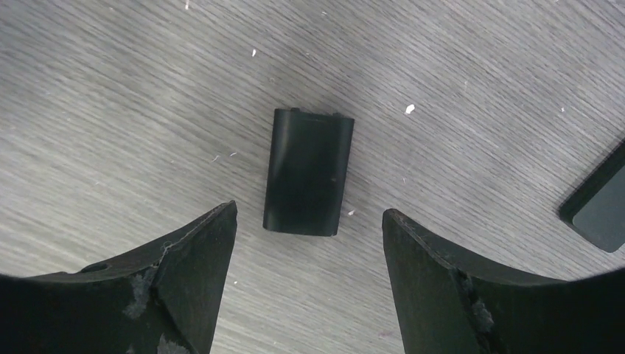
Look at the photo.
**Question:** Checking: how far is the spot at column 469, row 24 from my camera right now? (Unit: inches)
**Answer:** The spot at column 469, row 24 sits about 5.9 in away.

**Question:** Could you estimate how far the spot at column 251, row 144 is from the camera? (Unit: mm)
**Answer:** Somewhere near 161 mm.

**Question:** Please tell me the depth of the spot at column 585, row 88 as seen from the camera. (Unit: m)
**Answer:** Roughly 0.164 m from the viewpoint.

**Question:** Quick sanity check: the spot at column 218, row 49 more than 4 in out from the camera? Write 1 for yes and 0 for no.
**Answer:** 1

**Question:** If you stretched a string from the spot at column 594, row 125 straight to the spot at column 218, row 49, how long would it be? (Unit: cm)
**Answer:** Roughly 19.9 cm.

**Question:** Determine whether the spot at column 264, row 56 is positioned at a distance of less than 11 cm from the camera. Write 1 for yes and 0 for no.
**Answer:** 0

